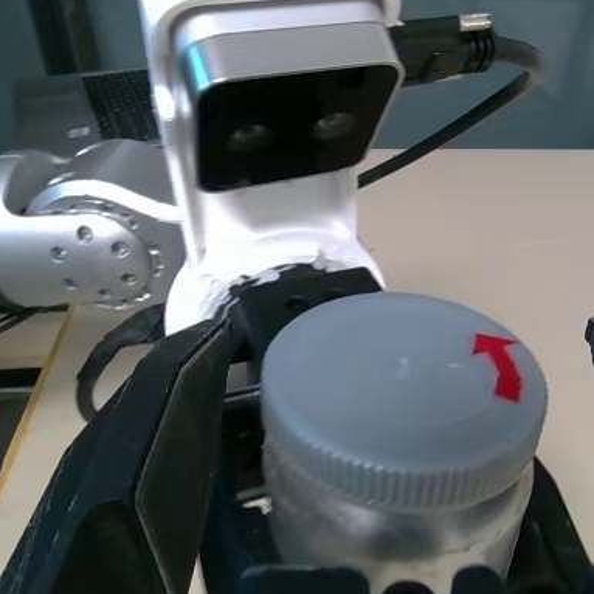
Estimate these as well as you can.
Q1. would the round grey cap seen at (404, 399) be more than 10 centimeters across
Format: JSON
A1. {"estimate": false}

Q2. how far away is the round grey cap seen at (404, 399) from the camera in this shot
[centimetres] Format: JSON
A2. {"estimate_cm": 10.7}

